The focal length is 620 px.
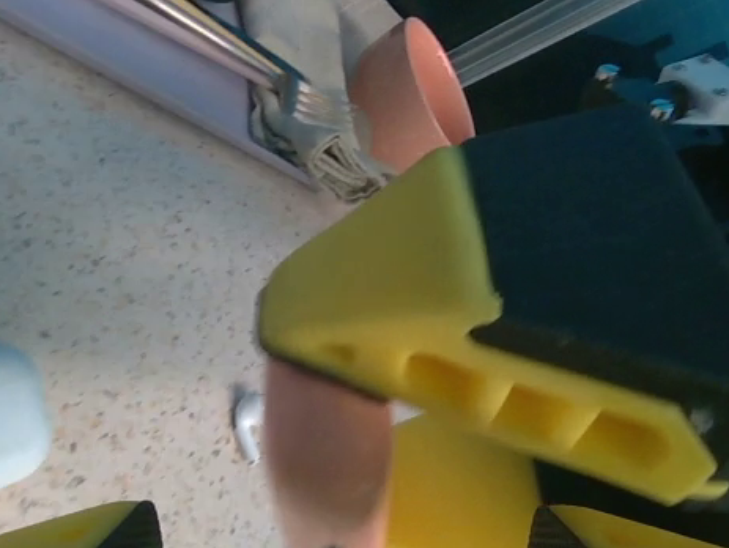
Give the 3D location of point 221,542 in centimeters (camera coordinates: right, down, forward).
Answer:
(-6.2, 11.5, 25.3)

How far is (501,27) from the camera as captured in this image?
2.635ft

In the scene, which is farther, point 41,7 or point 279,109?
point 279,109

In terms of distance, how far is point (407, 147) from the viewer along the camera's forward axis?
46.6cm

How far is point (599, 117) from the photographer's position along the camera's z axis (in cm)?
9.7

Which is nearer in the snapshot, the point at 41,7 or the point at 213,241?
the point at 41,7

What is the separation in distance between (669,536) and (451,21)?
78.3cm

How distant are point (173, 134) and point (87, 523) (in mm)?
265

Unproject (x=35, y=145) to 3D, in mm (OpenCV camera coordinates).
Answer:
(-131, -51, 239)

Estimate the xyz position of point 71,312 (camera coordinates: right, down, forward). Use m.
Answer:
(-0.112, 0.015, 0.228)

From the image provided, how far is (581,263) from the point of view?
7.5cm

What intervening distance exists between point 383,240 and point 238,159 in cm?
28.8

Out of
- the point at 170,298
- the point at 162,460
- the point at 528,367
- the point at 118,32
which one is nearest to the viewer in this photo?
the point at 528,367

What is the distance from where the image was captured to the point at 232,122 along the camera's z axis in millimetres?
359

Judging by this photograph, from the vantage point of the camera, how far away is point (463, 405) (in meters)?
0.085

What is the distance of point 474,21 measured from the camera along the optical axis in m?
0.789

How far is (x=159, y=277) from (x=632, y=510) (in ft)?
0.701

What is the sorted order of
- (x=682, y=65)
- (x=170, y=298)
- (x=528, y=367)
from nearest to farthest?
(x=528, y=367)
(x=682, y=65)
(x=170, y=298)

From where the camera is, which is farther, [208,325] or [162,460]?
[208,325]

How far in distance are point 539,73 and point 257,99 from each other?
533 mm

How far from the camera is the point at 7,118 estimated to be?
23.2 cm

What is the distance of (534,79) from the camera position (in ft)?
2.647

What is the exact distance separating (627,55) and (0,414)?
0.775 m
